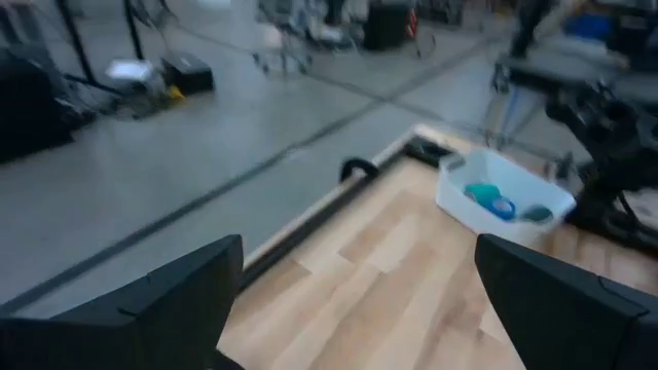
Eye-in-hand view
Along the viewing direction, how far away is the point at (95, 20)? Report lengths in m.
about 3.826 metres
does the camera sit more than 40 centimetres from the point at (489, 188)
yes
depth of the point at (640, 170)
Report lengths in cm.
about 50.3 centimetres
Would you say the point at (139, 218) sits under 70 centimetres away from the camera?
no
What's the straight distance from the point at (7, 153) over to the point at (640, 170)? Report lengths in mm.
about 2764 millimetres
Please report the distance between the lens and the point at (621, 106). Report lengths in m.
about 0.421 metres
